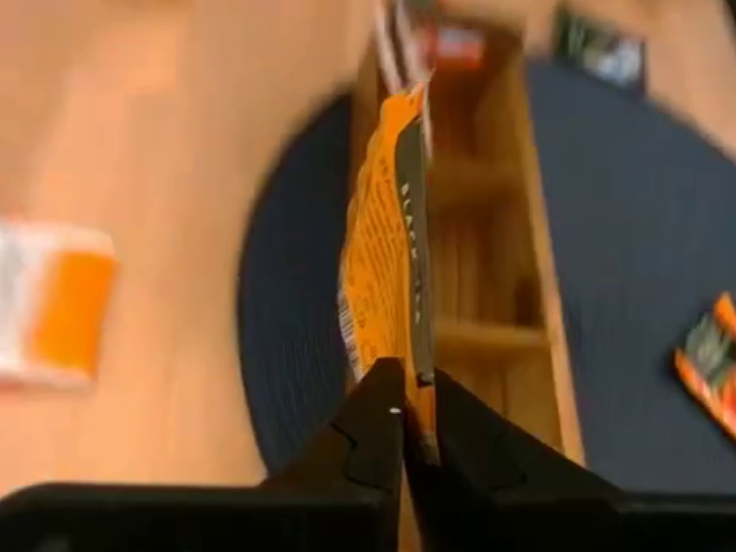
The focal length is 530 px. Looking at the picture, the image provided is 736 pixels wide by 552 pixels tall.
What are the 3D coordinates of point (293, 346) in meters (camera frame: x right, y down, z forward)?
(-0.033, 0.031, 0.230)

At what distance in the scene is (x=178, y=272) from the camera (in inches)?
8.98

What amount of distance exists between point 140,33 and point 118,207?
0.108 metres

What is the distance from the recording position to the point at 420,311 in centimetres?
8.8

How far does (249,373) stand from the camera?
0.219m

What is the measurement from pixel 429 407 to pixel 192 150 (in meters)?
0.216

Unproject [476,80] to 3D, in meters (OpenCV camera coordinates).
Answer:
(0.058, -0.105, 0.290)

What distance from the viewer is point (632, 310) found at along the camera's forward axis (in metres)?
0.301

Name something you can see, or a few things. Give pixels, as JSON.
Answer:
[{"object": "orange sachet", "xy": [385, 249]}]

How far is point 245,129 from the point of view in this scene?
271mm

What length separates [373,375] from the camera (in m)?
0.093

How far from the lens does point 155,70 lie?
0.878 ft

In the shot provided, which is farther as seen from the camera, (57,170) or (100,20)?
(100,20)

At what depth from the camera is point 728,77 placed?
1.413ft

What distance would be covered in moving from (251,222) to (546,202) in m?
0.171

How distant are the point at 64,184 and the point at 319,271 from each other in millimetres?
121

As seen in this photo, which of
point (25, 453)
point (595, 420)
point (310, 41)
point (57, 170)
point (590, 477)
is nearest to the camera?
point (590, 477)

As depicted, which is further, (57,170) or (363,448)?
(57,170)
